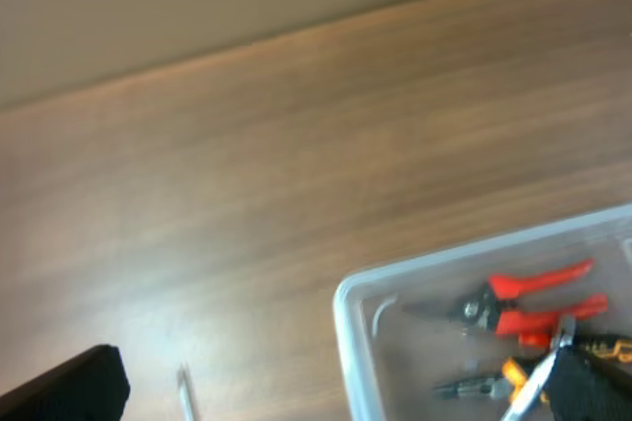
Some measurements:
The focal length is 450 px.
Question: In 3D, how far are the fingertips from the pliers at (487,310)?
A: 178 mm
B: 324 mm
Answer: B

